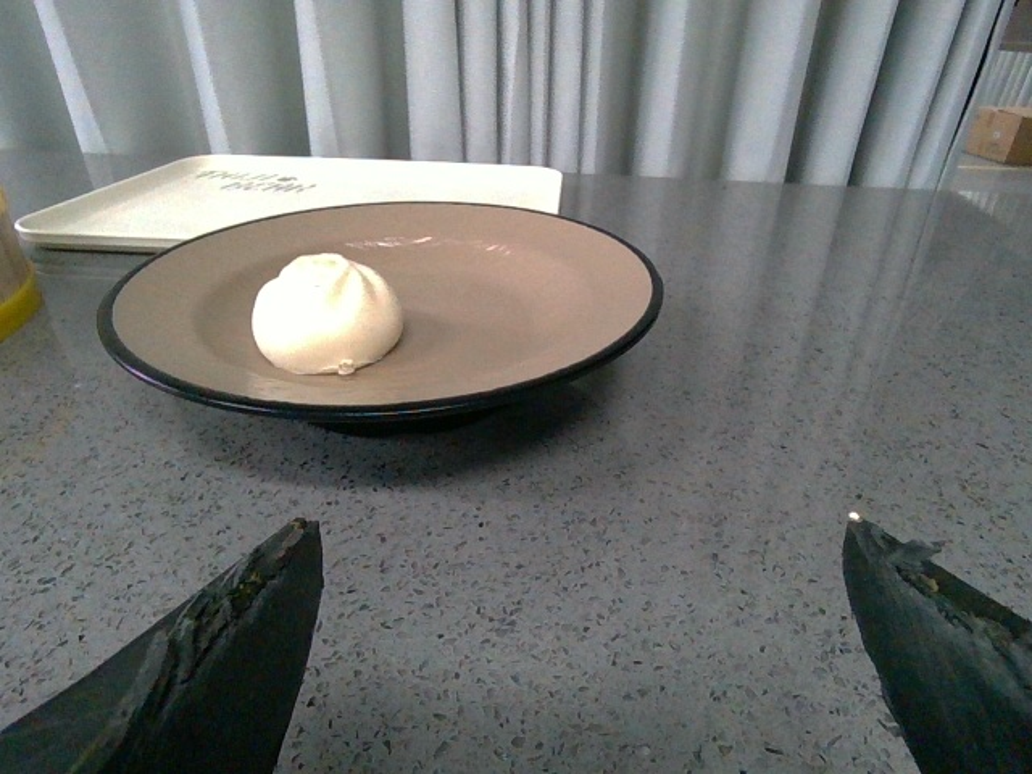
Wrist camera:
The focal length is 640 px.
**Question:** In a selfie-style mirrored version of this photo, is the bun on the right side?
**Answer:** yes

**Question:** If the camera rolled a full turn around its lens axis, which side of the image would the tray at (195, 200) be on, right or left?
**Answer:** left

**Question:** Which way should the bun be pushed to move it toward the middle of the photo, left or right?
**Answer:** right

